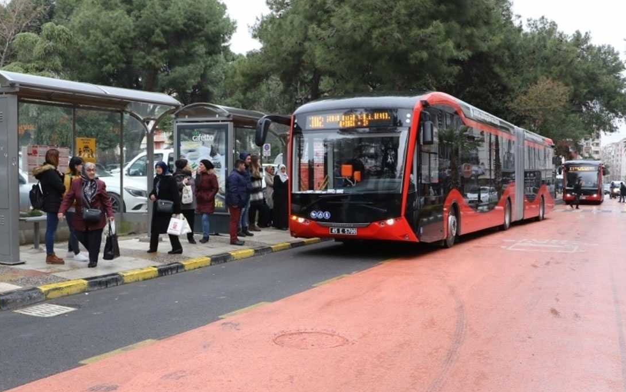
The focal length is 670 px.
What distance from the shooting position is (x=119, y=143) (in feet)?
47.7

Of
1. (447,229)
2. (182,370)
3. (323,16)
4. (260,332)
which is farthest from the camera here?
(323,16)

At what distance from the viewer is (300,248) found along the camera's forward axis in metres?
14.7

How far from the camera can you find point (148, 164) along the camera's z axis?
13678mm

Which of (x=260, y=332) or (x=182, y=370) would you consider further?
(x=260, y=332)

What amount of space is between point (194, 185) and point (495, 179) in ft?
27.2

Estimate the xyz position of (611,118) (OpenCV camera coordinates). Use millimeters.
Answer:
(22244, -5773, 49946)

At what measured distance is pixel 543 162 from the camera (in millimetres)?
26301

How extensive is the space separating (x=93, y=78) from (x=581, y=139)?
33069mm

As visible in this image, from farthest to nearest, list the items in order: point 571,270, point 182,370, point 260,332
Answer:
point 571,270, point 260,332, point 182,370

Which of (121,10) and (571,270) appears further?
(121,10)

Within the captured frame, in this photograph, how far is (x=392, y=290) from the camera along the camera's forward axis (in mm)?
9230

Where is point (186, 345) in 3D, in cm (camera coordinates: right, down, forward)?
(-121, 143, 634)

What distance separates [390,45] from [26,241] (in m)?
13.2

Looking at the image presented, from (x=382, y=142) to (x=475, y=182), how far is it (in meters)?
4.57

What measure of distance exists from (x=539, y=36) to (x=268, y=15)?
1876 centimetres

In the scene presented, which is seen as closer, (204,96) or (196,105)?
(196,105)

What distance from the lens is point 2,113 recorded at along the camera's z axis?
33.2 ft

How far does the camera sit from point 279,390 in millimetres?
5050

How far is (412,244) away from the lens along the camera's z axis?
49.2 ft

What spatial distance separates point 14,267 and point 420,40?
603 inches

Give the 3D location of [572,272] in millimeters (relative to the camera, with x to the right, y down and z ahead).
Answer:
(4294, 1274, 11066)

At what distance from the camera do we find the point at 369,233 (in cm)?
1236
